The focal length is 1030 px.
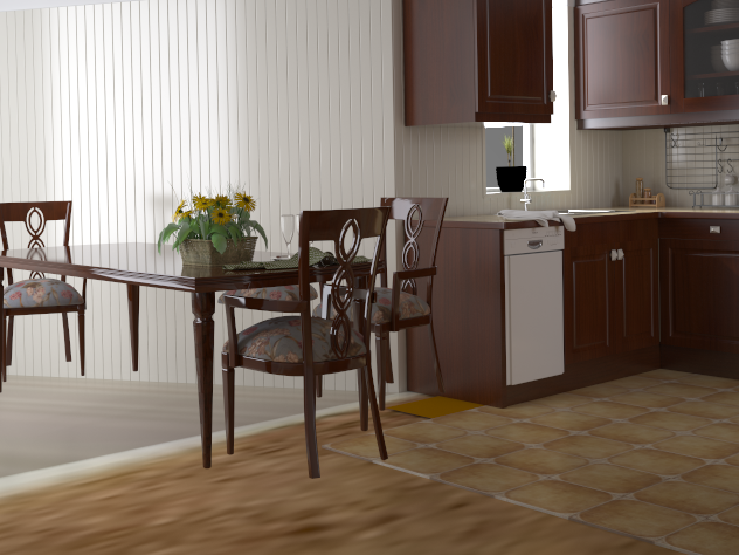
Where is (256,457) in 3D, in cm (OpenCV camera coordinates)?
(-42, 66, 388)

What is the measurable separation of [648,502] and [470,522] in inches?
22.9

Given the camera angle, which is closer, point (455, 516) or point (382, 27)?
point (455, 516)

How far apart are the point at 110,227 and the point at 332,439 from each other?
188 cm

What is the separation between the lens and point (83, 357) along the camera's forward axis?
4405mm

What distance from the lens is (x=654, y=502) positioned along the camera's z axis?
3320mm

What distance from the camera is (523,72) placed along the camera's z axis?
4.78 m

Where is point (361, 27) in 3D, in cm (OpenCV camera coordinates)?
(-4, -118, 485)

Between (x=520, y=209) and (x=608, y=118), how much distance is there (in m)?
0.72

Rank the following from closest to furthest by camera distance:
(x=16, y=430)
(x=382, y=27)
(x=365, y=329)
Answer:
1. (x=365, y=329)
2. (x=16, y=430)
3. (x=382, y=27)

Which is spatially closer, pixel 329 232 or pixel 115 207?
pixel 329 232

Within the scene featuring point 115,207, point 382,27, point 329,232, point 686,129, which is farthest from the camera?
point 686,129

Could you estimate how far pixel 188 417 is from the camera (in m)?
4.52

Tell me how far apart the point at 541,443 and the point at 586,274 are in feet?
3.93

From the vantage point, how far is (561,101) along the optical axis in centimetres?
580

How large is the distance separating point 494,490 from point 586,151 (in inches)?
116

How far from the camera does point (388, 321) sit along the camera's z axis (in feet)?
12.2

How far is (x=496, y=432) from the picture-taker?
4.19m

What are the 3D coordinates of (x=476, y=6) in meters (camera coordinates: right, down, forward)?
(0.47, -1.20, 4.53)

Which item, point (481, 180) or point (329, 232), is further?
point (481, 180)

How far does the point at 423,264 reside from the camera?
4.87 meters

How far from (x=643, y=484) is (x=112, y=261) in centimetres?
191

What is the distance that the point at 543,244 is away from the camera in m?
4.73
